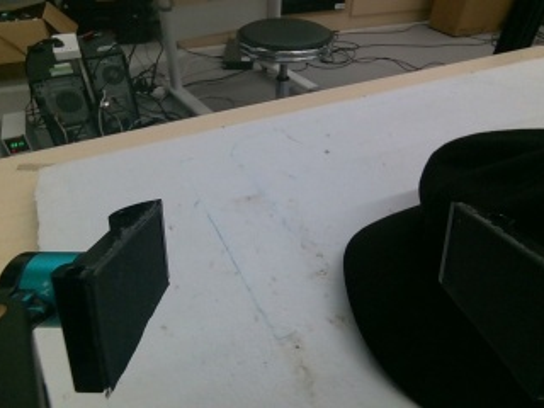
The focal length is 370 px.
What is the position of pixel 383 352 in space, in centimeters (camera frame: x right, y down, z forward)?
(6.6, 8.9, 22.0)

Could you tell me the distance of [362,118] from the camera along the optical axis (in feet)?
1.452

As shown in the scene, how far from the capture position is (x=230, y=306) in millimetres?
245

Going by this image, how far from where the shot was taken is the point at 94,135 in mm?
1380

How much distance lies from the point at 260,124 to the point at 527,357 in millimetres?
380

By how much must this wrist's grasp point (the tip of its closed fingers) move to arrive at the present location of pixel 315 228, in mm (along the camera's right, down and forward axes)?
(27, 13, 188)

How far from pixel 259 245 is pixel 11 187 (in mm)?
260

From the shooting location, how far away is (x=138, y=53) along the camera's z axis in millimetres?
2255

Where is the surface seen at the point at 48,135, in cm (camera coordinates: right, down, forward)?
(-87.6, -27.0, 143.0)

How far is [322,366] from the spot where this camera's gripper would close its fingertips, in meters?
0.137

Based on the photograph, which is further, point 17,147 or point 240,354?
point 17,147

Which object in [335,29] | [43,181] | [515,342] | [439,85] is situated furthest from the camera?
[335,29]

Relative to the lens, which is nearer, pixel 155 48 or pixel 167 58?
pixel 167 58

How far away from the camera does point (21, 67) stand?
2.067 metres

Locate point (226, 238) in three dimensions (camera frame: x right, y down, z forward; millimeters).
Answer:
(-36, 28, 291)

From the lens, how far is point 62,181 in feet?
1.117

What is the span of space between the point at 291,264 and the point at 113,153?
225 millimetres

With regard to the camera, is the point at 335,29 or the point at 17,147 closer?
the point at 17,147

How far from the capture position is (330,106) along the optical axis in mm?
463

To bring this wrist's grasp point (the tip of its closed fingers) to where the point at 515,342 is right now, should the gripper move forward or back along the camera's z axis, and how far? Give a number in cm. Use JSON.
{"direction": "back", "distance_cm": 4.0}

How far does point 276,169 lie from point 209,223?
94 millimetres

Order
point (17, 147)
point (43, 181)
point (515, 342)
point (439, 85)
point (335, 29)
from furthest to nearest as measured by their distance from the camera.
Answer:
point (335, 29) → point (17, 147) → point (439, 85) → point (43, 181) → point (515, 342)

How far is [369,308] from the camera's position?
9.42 inches

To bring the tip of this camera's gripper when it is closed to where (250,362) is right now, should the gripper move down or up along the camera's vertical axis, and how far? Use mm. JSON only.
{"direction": "down", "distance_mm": 86}

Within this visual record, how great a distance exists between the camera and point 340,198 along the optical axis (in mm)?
331

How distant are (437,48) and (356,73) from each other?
82.4 centimetres

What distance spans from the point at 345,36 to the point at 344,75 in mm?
745
